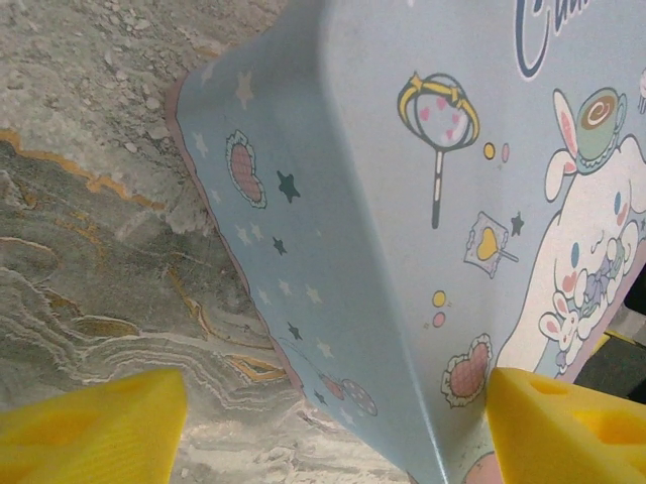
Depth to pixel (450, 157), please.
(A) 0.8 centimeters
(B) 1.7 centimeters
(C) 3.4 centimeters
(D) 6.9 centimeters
(D) 6.9 centimeters
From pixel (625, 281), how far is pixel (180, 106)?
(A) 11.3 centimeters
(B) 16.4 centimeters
(B) 16.4 centimeters
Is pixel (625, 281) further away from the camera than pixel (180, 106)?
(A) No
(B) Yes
(B) Yes
